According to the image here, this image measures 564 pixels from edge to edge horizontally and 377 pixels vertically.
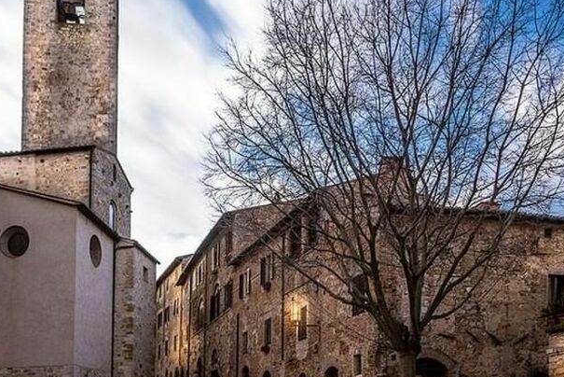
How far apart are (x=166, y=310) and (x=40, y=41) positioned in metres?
42.2

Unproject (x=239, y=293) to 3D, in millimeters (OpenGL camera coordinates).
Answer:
(-2037, -4955, -41110)

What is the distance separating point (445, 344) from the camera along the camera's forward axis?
26.1 meters

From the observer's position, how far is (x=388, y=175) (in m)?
20.4

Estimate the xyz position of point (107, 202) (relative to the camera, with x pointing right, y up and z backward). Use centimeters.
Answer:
(-703, -59, -3460)

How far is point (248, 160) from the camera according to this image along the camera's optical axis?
1896 cm

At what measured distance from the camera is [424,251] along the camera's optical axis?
57.0 ft

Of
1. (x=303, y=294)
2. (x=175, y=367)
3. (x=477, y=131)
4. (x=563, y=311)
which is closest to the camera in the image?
(x=477, y=131)

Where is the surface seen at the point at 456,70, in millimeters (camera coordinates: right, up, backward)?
(3506, 2384, -17749)

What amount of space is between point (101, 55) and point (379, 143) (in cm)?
1980

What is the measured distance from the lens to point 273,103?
18838 millimetres

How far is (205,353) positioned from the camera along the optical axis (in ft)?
167

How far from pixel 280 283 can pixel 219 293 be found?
13345 mm

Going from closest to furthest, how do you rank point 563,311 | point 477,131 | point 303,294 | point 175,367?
1. point 477,131
2. point 563,311
3. point 303,294
4. point 175,367

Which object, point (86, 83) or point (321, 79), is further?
point (86, 83)

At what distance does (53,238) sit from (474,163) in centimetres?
1478

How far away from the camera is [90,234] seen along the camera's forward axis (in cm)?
2974

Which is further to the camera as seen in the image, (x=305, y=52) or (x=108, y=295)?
(x=108, y=295)

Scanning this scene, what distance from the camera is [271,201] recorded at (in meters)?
18.8

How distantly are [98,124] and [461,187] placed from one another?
19913 millimetres

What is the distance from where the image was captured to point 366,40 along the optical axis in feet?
59.2

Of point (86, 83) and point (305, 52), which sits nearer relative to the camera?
point (305, 52)

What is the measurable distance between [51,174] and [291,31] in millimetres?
16882
